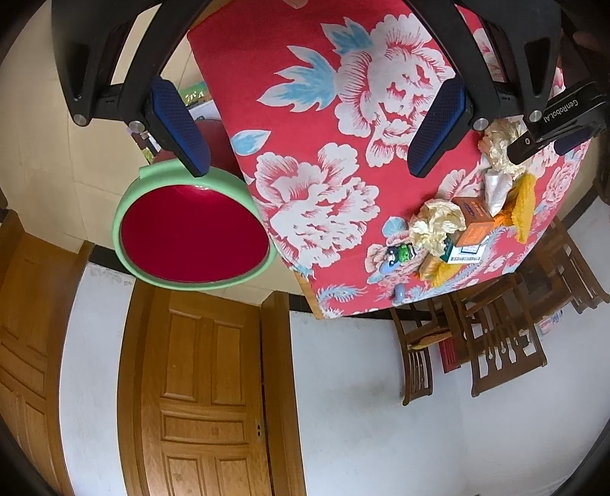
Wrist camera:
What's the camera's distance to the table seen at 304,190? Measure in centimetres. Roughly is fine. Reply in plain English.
From where the picture was taken, the table seen at 304,190 is about 22cm away.
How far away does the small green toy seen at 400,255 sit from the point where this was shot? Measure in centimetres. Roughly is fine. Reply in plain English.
In camera coordinates, the small green toy seen at 400,255 has a depth of 30cm.
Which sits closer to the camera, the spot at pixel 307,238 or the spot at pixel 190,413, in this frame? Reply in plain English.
In the depth comparison of the spot at pixel 307,238 and the spot at pixel 190,413, the closer one is the spot at pixel 307,238.
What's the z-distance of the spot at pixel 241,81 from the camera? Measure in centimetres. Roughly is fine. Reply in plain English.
The spot at pixel 241,81 appears at a camera distance of 13cm.
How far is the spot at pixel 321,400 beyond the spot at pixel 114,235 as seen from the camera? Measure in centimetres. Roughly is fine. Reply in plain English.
The distance from the camera to the spot at pixel 321,400 minus the distance to the spot at pixel 114,235 comes out to 99cm.
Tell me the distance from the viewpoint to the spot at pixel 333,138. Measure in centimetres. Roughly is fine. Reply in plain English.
Along the camera's viewing axis, the spot at pixel 333,138 is 18cm out.
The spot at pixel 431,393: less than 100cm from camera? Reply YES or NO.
NO
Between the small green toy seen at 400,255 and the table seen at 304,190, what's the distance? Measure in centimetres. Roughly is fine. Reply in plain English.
The distance of the small green toy seen at 400,255 from the table seen at 304,190 is about 17cm.
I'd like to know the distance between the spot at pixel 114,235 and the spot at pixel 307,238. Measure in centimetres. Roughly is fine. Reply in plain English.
The direct distance between the spot at pixel 114,235 and the spot at pixel 307,238 works out to 26cm.
